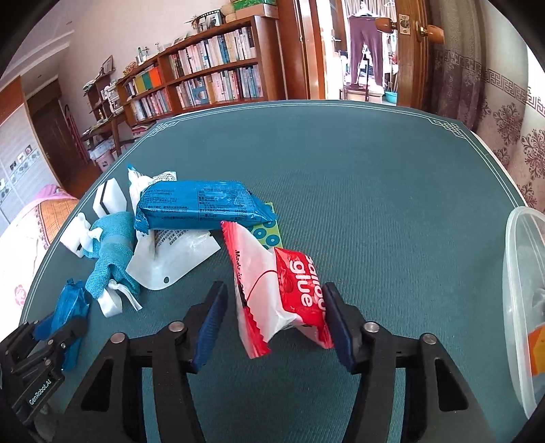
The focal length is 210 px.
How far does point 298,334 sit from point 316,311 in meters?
0.030

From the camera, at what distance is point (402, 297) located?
0.116 m

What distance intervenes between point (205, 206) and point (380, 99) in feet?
11.062

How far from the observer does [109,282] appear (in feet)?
0.393

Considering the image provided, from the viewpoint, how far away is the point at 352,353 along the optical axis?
6.5cm

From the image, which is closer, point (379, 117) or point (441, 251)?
point (441, 251)

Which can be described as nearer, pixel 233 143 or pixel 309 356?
pixel 309 356

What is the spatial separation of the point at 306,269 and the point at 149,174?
11.31 inches

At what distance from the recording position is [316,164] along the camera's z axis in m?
0.218

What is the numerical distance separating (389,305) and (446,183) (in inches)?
6.62

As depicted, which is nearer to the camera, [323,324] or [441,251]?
[323,324]

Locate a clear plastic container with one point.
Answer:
[525,307]

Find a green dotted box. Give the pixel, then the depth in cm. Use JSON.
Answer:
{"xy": [269, 231], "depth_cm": 15.0}

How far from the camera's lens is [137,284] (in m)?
0.136

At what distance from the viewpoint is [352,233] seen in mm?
155

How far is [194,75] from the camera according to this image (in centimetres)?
101.7

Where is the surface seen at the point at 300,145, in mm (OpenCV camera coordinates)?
(34, -107, 248)

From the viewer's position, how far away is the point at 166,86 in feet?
3.678

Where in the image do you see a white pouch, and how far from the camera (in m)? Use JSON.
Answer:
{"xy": [174, 255], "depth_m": 0.149}

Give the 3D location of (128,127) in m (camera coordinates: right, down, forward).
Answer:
(-1.530, -1.087, 1.628)
